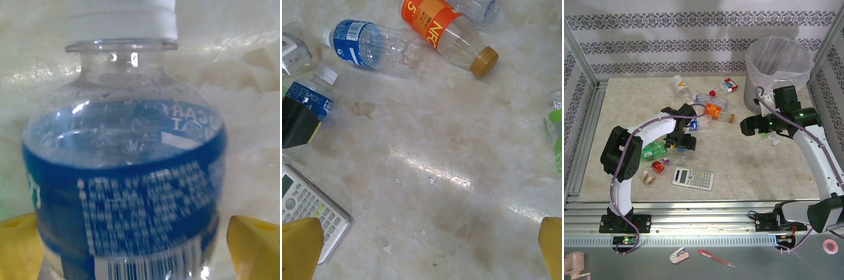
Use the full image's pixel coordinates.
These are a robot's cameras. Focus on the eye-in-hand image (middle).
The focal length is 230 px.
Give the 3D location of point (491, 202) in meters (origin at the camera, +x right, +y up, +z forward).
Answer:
(0.094, -0.084, 0.304)

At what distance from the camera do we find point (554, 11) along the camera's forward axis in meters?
0.328

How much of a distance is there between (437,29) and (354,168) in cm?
23.7

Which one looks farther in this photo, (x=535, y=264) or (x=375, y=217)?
(x=375, y=217)

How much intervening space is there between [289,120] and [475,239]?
0.915ft

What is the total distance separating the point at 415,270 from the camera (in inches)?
12.31

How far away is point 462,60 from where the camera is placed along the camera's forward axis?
32.3cm

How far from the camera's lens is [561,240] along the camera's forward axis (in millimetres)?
77

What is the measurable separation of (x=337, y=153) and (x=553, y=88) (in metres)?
0.337

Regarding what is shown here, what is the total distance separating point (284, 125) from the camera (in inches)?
10.98

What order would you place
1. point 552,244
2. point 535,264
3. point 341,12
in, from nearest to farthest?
point 552,244 → point 535,264 → point 341,12

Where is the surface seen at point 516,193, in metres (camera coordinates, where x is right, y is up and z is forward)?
(0.125, -0.072, 0.298)

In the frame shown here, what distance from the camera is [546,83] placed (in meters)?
0.313

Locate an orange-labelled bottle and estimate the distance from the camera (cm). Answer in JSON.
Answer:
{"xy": [435, 26], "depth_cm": 30.7}

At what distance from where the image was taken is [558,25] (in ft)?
1.061

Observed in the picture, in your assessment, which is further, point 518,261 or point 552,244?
point 518,261

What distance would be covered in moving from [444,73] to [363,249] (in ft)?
0.949

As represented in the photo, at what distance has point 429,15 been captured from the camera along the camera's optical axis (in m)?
0.308
